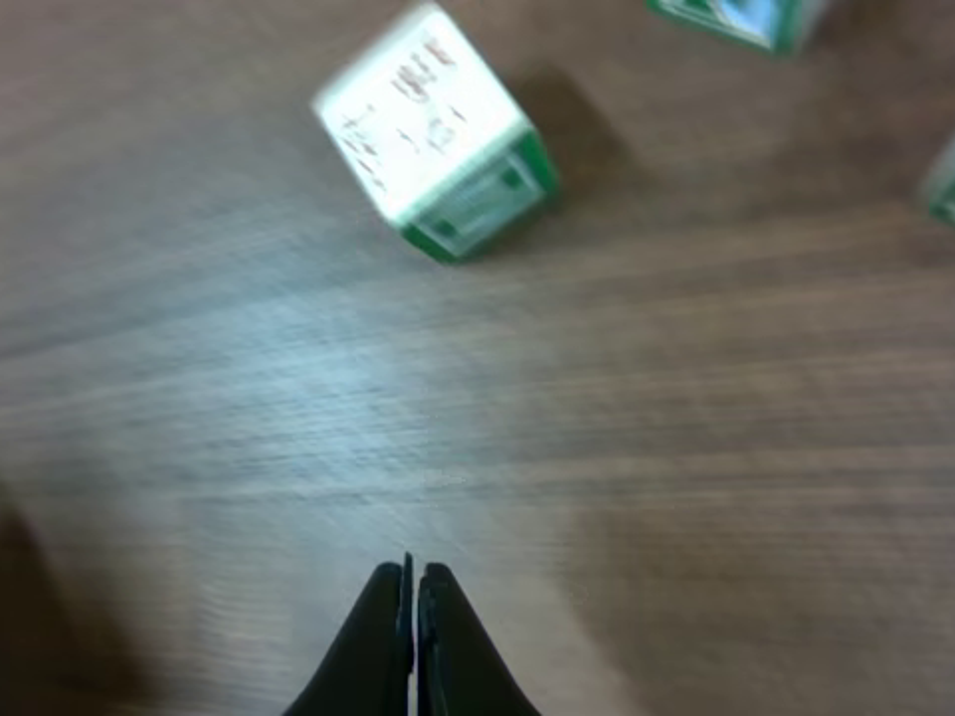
physical length of the green-marked cube at (434, 136) (centimetres) = 4.3
width across the green-marked cube at (434, 136) (centimetres) = 3.0
